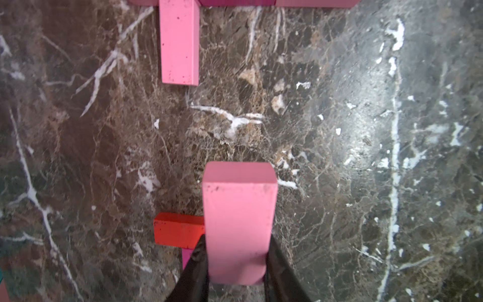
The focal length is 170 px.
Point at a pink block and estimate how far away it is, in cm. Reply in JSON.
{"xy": [240, 187], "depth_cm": 6.1}
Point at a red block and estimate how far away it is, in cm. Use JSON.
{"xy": [178, 230], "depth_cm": 18.3}
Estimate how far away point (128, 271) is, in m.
0.226
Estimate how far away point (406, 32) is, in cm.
13.2
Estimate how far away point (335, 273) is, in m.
0.188
